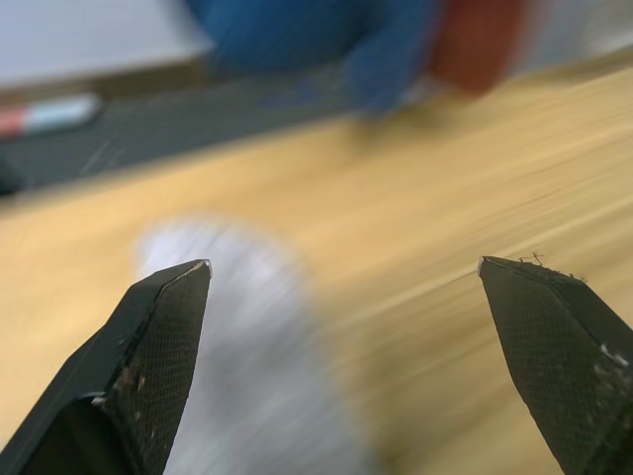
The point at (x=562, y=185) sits 19.4 centimetres from the camera.
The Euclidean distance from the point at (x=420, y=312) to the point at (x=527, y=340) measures 7.1 centimetres.
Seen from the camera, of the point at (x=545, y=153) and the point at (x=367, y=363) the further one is the point at (x=545, y=153).
